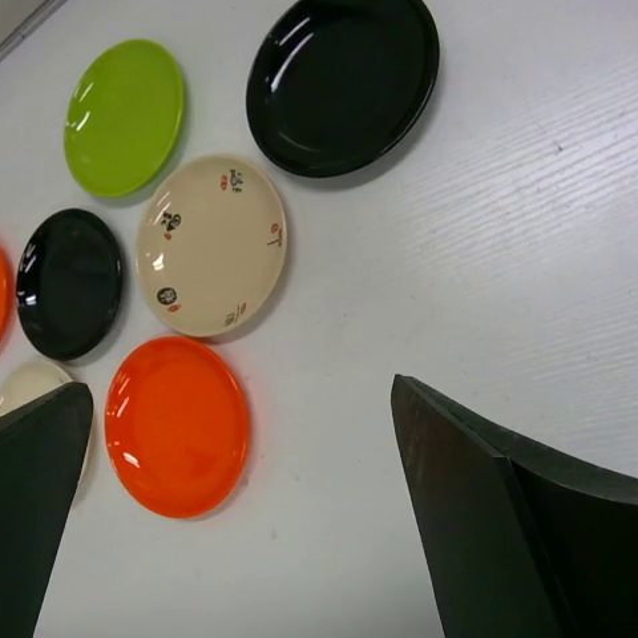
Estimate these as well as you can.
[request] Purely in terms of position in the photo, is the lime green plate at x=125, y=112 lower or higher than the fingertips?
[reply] higher
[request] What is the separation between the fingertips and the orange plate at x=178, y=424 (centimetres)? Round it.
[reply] 31
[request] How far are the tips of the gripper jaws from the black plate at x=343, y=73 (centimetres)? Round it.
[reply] 33
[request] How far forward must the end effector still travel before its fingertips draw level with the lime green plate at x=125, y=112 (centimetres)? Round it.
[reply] 39
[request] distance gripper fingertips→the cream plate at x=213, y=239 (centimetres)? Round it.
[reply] 31
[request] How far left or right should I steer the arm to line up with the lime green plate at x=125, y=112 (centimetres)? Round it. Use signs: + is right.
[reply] -12
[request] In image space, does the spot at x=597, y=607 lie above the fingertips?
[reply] no
